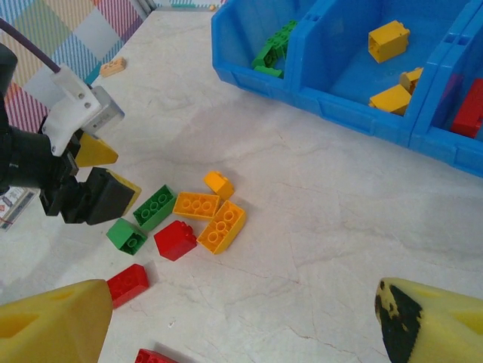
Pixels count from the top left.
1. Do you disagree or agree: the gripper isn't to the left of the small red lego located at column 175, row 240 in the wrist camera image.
Agree
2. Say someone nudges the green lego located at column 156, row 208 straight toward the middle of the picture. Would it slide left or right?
Right
